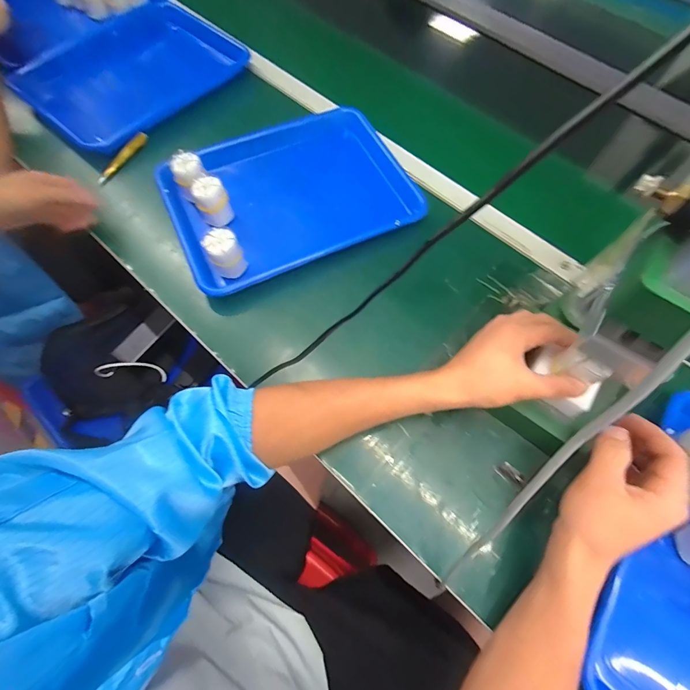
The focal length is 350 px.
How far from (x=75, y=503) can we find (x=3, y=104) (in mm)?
721

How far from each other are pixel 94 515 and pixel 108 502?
1.1 centimetres

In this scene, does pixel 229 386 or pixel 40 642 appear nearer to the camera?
pixel 40 642

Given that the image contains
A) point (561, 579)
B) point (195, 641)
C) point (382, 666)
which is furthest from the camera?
point (382, 666)

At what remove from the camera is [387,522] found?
0.36 meters

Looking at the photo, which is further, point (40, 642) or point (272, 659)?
point (272, 659)

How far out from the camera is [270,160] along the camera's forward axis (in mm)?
554

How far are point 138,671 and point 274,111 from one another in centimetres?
81.5

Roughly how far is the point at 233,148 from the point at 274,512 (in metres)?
0.55

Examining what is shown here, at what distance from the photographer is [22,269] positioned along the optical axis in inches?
26.08

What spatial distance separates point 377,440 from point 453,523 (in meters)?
0.11

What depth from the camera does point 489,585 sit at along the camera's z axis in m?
0.34

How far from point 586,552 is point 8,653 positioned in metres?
0.38

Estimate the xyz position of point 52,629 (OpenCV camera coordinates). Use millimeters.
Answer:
(-166, 161, 197)

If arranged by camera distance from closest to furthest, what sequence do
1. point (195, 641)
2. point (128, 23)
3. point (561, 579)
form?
1. point (561, 579)
2. point (195, 641)
3. point (128, 23)

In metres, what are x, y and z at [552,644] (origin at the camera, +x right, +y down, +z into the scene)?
(0.165, 0.238, 0.276)

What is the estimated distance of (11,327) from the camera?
2.404ft

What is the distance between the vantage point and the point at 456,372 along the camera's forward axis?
0.34 meters

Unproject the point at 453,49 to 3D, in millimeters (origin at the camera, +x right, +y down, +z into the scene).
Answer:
(615, -1672, 1964)

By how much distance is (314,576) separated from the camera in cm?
55.9

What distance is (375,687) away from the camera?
0.43 metres

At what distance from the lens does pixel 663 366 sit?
0.498 ft

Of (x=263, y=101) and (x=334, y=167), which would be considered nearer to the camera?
(x=334, y=167)
